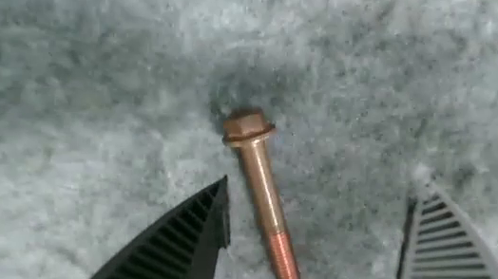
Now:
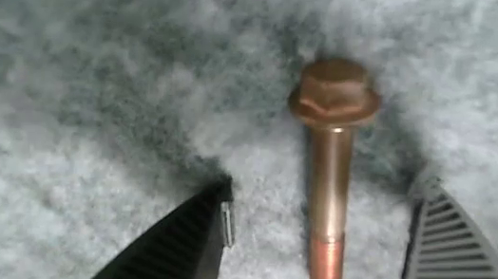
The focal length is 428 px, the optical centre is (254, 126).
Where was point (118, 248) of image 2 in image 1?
out of view
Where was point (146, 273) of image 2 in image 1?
on the gripper
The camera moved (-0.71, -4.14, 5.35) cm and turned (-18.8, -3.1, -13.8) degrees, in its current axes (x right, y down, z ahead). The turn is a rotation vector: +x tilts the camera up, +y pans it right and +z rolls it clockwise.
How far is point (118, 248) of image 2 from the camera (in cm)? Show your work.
Match in image 1: out of view, so can't triangulate
Depth ≈ 13.1 cm
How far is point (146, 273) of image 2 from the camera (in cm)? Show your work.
Match in image 1: it moves with the camera, so can't triangulate
Depth ≈ 9.3 cm
